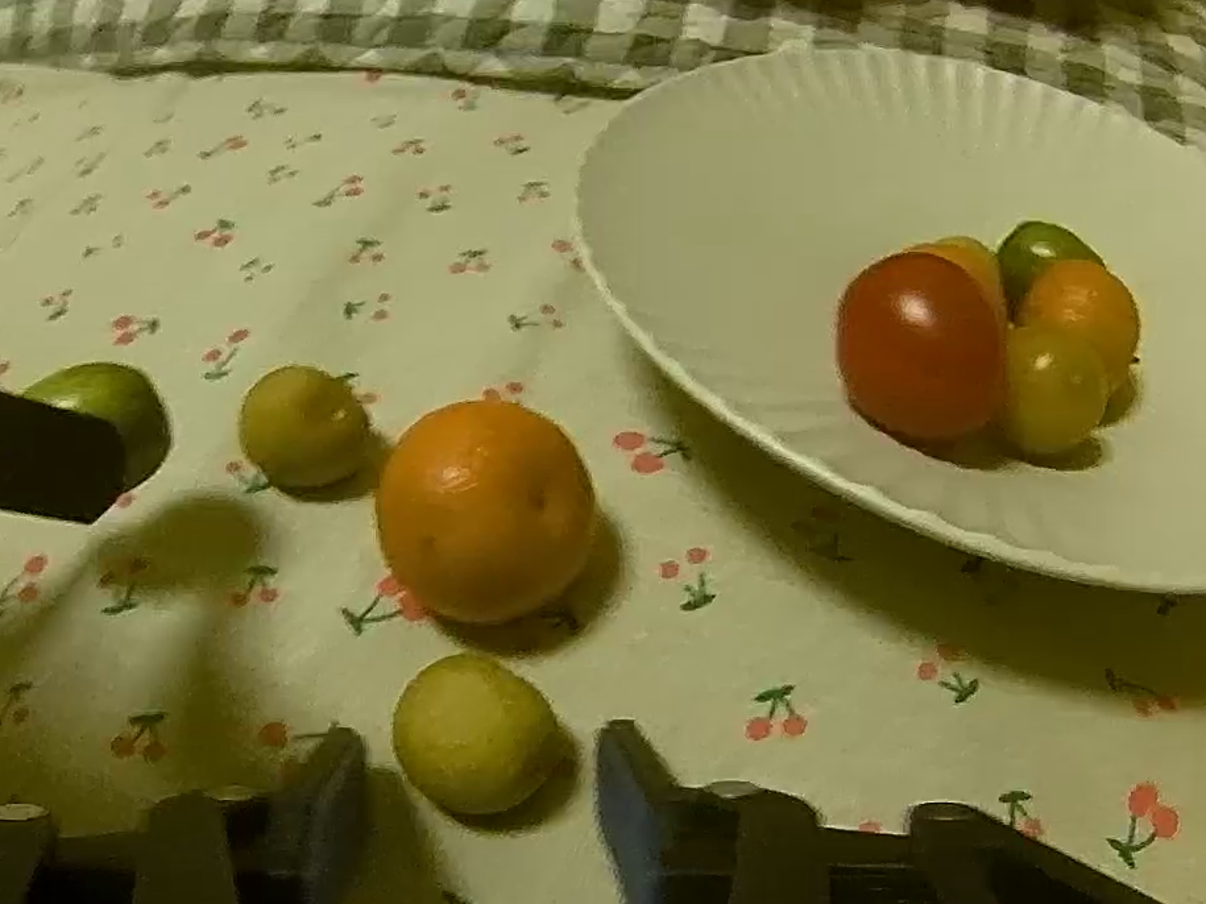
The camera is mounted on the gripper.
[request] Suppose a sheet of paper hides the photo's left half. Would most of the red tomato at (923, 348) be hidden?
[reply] no
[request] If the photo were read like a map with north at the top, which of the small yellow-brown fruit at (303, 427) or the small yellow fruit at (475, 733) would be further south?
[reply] the small yellow fruit
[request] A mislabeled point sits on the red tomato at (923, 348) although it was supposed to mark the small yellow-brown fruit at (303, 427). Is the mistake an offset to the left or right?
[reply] right
